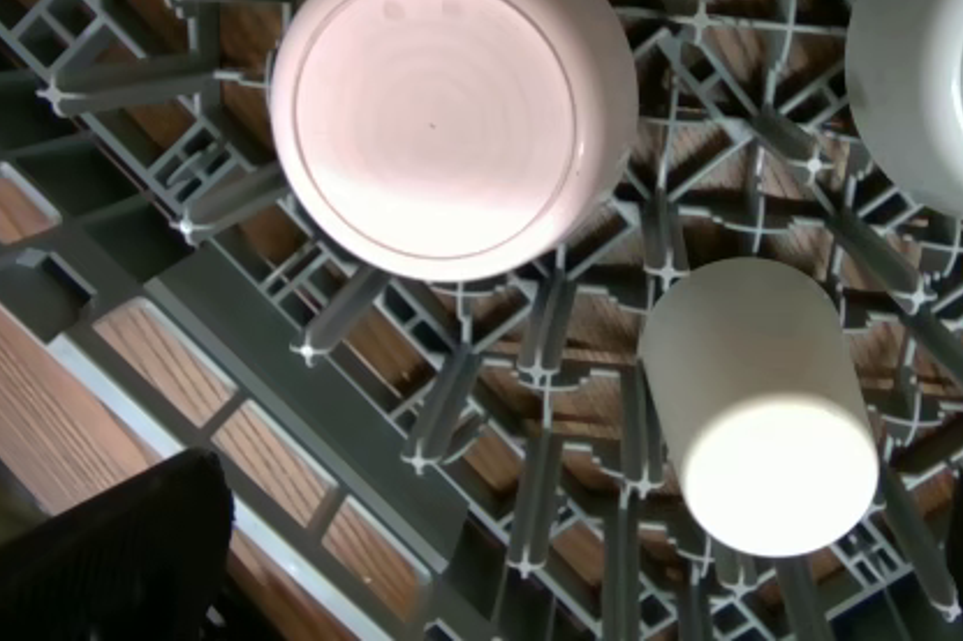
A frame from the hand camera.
The gripper's remaining advance to be level with the white cup near 753,378 is 10.5cm.
The side offset from the fingertips to the white cup near 753,378 works out to 4.7cm to the right.
